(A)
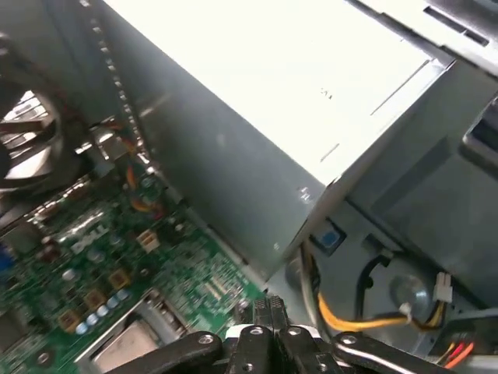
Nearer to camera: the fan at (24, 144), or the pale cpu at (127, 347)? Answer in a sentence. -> It looks like the fan is nearer.
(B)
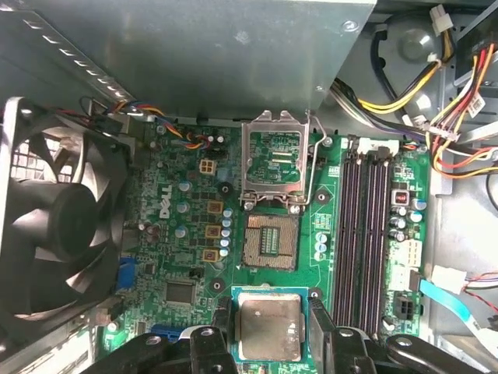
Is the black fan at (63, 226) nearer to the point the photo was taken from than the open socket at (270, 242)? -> yep
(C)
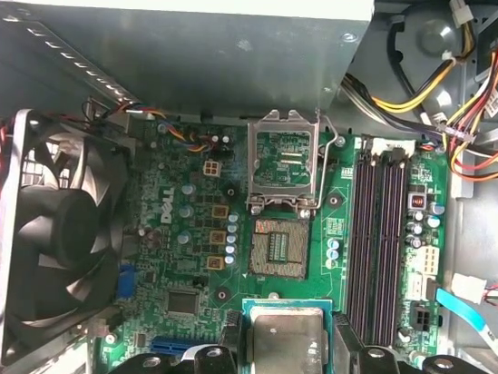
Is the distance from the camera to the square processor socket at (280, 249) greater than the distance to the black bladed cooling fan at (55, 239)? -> yep
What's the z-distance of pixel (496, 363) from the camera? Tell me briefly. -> Looks like 22.9 centimeters.
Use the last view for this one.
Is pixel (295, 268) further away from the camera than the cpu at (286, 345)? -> yep
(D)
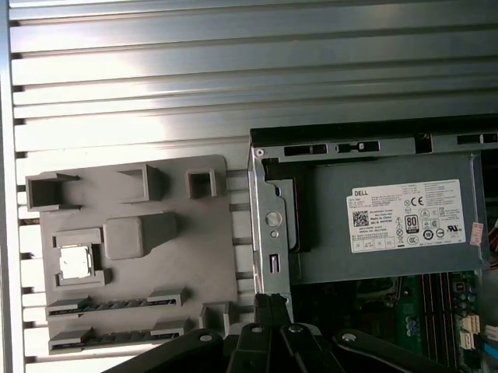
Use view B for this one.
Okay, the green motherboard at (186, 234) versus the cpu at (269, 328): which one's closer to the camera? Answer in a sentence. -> The cpu is in front.
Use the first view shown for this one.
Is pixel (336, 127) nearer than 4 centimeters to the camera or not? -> nope
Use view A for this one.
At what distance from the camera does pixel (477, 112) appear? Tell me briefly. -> Looks like 13.7 centimeters.
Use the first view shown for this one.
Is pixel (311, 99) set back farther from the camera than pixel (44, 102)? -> nope
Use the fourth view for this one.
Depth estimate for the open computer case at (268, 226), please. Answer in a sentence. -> Its depth is about 18.8 centimeters.
